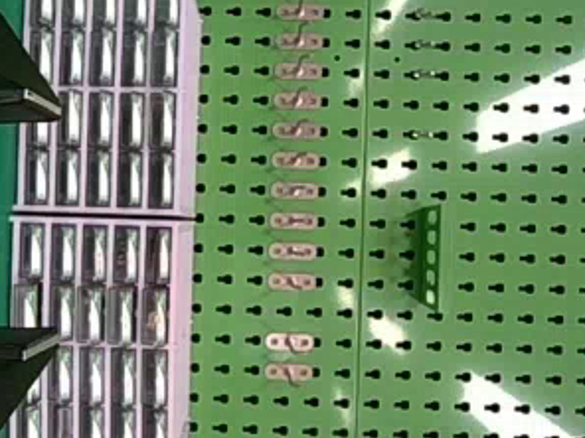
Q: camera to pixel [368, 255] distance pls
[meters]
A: 0.714 meters.
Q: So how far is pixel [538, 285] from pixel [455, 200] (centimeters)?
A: 19.3 centimeters.
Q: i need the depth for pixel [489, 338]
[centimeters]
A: 72.6 centimeters.
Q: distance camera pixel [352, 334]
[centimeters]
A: 70.8 centimeters.
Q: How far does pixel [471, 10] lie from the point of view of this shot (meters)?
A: 0.737 meters.
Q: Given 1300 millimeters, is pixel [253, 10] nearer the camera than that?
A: Yep.
